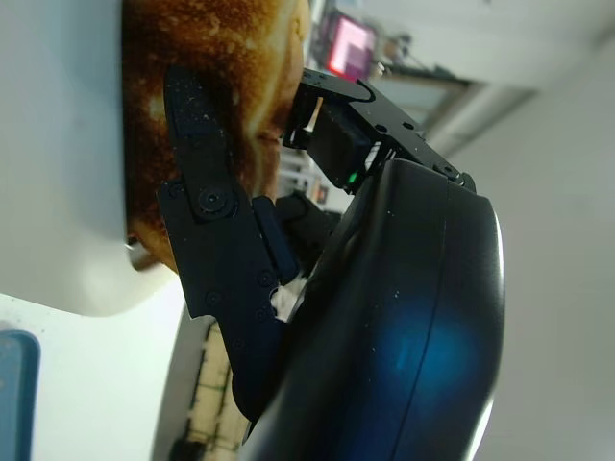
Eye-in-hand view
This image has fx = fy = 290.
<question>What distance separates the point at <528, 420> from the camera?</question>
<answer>It's about 2.032 metres away.</answer>
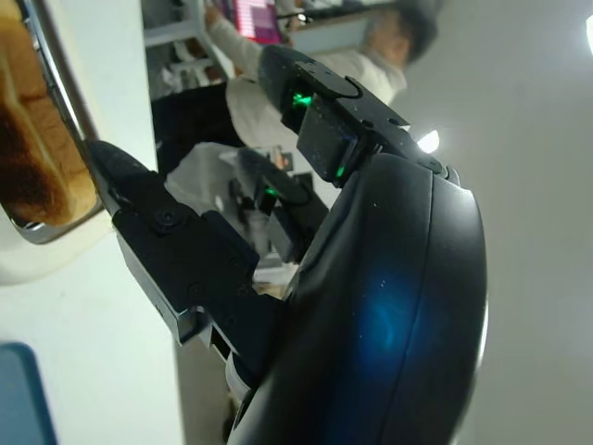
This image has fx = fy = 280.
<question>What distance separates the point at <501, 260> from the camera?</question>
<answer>It's about 2.296 metres away.</answer>
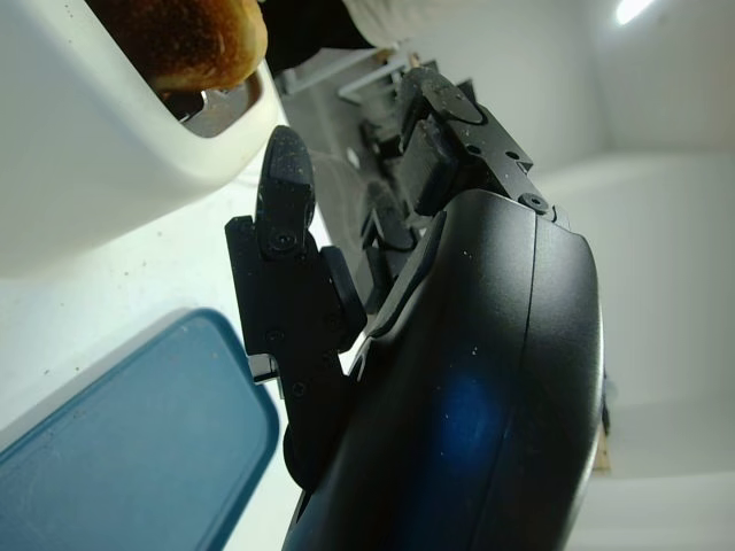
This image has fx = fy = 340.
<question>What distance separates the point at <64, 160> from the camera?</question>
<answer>It's about 0.120 metres away.</answer>
